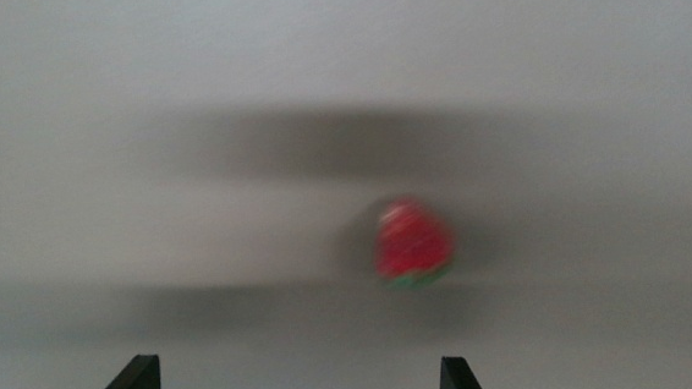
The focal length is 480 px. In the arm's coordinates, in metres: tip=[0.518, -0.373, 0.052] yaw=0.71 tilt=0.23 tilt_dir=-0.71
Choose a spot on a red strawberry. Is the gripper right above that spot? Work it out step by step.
Red strawberry: pixel (413, 240)
Going straight down, the gripper lands at: (304, 289)
Offset right in the image ≈ 0.044 m
Offset up in the image ≈ 0.032 m
Image right, in the arm's axes = (cos(yaw), sin(yaw)) = (cos(0.71), sin(0.71)) = (0.758, 0.652)
Image up, in the arm's axes = (-sin(yaw), cos(yaw)) = (-0.652, 0.758)
Move = offset right · image right + offset up · image up = 0.044 · (0.758, 0.652) + 0.032 · (-0.652, 0.758) = (0.012, 0.053) m
Target = tip + move = (0.518, -0.373) + (0.012, 0.053) = (0.530, -0.320) m
Length of the move = √(0.012² + 0.053²) = 0.054 m
Lined up (within 0.02 m)? 0.054 ≥ 0.02, so no
